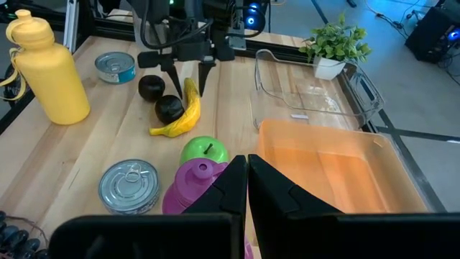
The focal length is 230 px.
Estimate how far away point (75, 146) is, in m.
0.412
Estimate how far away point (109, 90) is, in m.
0.518
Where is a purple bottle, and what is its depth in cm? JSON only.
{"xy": [200, 170], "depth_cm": 19.3}
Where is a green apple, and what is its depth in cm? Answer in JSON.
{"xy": [205, 147], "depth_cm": 36.7}
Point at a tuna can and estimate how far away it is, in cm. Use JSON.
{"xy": [128, 184], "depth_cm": 35.0}
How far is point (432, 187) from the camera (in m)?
1.574
